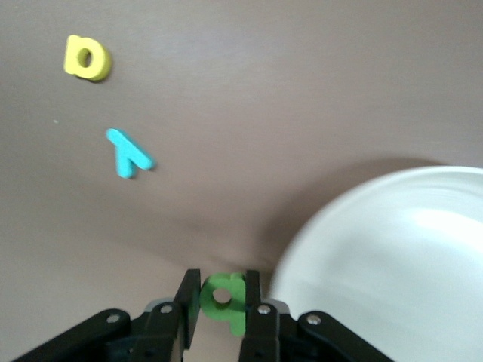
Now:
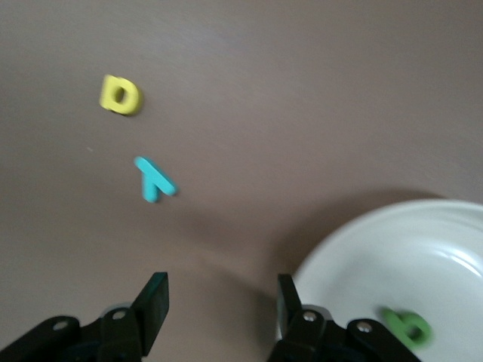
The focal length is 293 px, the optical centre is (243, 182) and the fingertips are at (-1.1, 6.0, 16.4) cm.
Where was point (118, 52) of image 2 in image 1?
[82, 8]
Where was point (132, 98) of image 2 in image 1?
[99, 61]
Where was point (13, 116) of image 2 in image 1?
out of view
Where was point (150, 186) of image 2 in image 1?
[125, 161]
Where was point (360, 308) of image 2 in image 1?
[346, 293]
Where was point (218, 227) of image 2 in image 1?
[201, 204]
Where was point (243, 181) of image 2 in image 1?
[227, 152]
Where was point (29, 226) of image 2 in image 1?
out of view
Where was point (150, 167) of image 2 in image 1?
[124, 140]
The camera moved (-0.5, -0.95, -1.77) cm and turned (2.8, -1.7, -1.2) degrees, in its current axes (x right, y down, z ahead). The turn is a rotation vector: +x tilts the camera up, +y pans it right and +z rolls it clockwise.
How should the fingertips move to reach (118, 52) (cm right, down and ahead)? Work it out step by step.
Same point in image 1: (82, 8)
Lens distortion: small
Corrected for the turn = (82, 8) rotated by (-2.8, 1.7, 1.2) degrees = (101, 26)
Disparity in y = 26 - 52 = -26 px
Pixels from centre = 26 - 182 = -156 px
Depth = (focal length · move down - pixels from centre · move ahead) / disparity = (293 · (-0.95) - (-156) · (-1.77)) / (-26) = (-278.35 - 276.12) / (-26) = -554.47 / (-26) = 21.3 cm
Right of the camera = (x - centre x) · depth / focal length = (118 - 243) · 21.3 / 293 = -9.1 cm
Down from the camera = (y - centre y) · depth / focal length = (52 - 182) · 21.3 / 293 = -9.5 cm
From the fingertips = (right, down, depth) - fingertips = (-9.1, -9.5, 21.3) - (-1.1, 6.0, 16.4) = (-8.0, -15.5, 4.9) cm
Between the fingers? no
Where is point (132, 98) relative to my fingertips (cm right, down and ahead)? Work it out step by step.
Same point in image 1: (99, 61)
Lens distortion: small
Corrected for the turn = (99, 61) rotated by (-2.8, 1.7, 1.2) degrees = (115, 76)
Disparity in y = 76 - 98 = -22 px
Pixels from centre = 76 - 182 = -106 px
Depth = (focal length · move down - pixels from centre · move ahead) / disparity = (293 · (-0.95) - (-106) · (-1.77)) / (-22) = (-278.35 - 187.62) / (-22) = -465.97 / (-22) = 21.2 cm
Right of the camera = (x - centre x) · depth / focal length = (132 - 243) · 21.2 / 293 = -8.0 cm
Down from the camera = (y - centre y) · depth / focal length = (98 - 182) · 21.2 / 293 = -6.1 cm
From the fingertips = (right, down, depth) - fingertips = (-8.0, -6.1, 21.2) - (-1.1, 6.0, 16.4) = (-6.9, -12.1, 4.8) cm
Between the fingers? no
